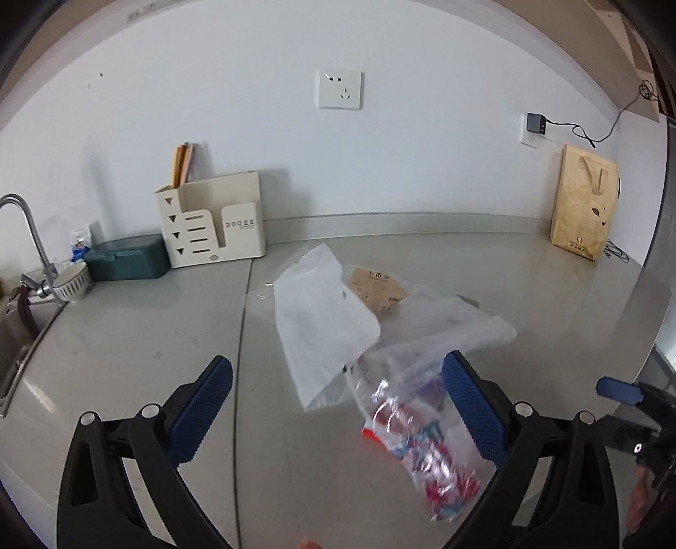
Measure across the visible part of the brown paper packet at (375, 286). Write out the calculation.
True size ≈ 7.1 cm
Endpoints: (357, 266), (393, 306)
Apparent size = √((393 − 357)² + (306 − 266)²) = 54 px
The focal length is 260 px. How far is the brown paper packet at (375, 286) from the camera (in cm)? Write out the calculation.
Depth = focal length × true size ÷ apparent size = 260 × 7.1 ÷ 54 = 34.2 cm
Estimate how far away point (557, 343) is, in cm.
29.3
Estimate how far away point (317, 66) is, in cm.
39.8
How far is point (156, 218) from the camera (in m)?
0.494
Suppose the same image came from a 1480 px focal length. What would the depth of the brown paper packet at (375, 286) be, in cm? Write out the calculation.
Depth = focal length × true size ÷ apparent size = 1480 × 7.1 ÷ 54 = 194.6 cm
